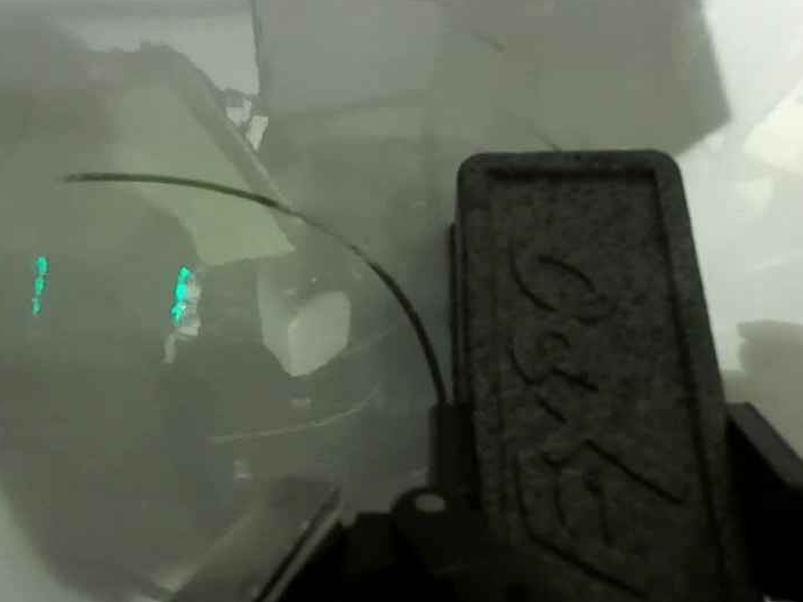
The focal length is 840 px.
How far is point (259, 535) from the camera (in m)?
0.112
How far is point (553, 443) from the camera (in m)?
0.153
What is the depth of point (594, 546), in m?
0.146
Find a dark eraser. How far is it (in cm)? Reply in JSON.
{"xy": [588, 338], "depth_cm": 16.4}
